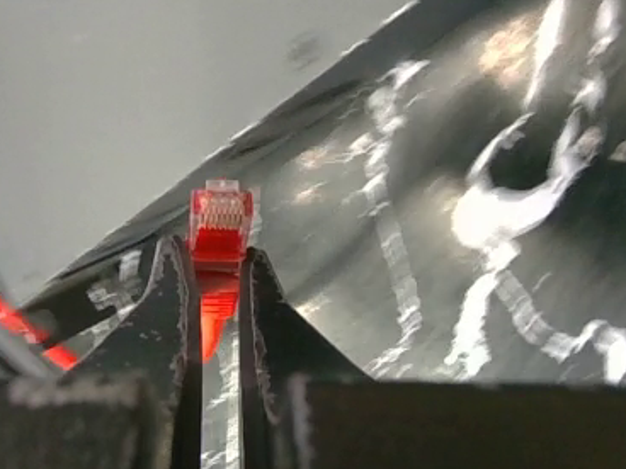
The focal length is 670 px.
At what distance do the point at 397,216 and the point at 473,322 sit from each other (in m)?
0.032

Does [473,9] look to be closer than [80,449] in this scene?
No

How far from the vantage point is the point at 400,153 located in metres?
0.169

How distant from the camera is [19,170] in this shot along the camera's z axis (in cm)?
21.0

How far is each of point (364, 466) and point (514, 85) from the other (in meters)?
0.127

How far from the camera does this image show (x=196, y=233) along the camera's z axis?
0.405 ft

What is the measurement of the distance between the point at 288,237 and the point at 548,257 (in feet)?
0.253

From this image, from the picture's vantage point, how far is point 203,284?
0.117 meters

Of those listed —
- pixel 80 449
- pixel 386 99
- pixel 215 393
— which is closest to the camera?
pixel 80 449

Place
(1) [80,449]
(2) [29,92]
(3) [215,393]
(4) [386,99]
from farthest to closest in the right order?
1. (2) [29,92]
2. (4) [386,99]
3. (3) [215,393]
4. (1) [80,449]

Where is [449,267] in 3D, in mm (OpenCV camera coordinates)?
(33, 8, 172)

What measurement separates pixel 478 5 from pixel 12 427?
131 millimetres

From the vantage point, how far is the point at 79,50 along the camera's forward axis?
0.166m

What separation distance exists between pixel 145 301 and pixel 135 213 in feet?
0.251

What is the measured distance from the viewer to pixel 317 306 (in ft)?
0.678

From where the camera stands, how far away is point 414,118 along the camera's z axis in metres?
0.163

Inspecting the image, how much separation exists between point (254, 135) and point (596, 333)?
3.39 inches

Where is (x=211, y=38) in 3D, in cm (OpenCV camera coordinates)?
(-2.1, -4.1, 13.4)

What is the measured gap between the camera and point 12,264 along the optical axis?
237 mm

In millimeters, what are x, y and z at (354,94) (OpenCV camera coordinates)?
(10, -36, 170)

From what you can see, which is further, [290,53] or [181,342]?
[290,53]

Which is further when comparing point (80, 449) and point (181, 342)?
point (181, 342)

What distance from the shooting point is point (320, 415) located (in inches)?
1.32
